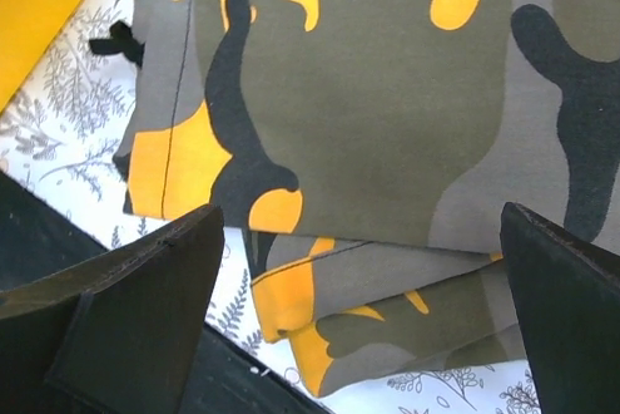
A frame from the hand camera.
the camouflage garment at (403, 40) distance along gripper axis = 8.8cm
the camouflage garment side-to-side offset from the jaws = Right 1.7cm
